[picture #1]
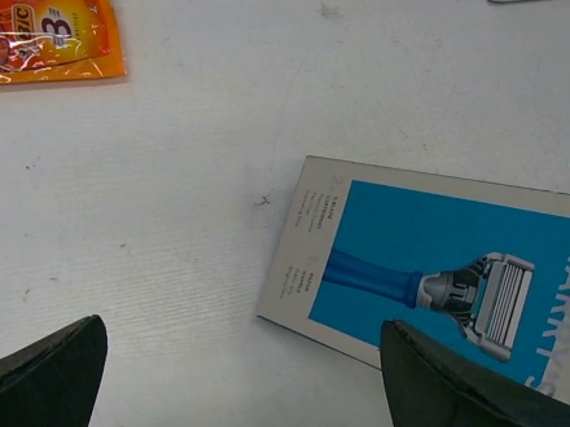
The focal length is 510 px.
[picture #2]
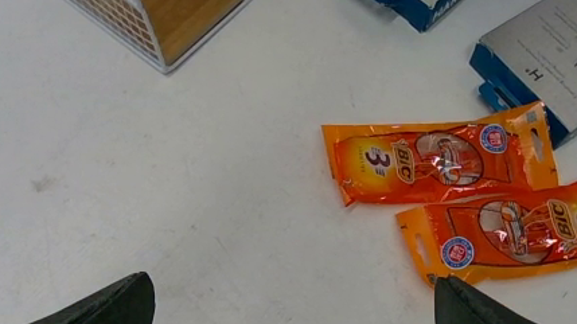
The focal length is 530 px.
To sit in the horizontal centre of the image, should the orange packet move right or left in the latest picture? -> left
